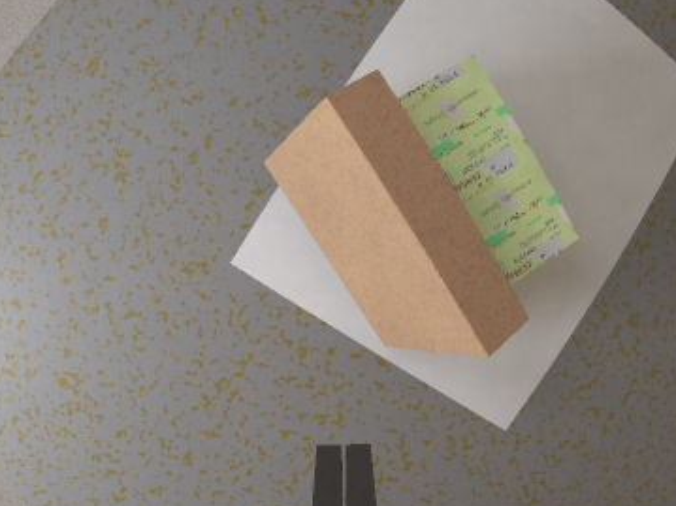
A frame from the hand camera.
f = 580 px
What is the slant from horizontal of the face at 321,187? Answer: roughly 69°
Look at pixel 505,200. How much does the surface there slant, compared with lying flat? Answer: roughly 0°
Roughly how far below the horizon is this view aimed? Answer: roughly 84°
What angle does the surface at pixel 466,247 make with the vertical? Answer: roughly 69°
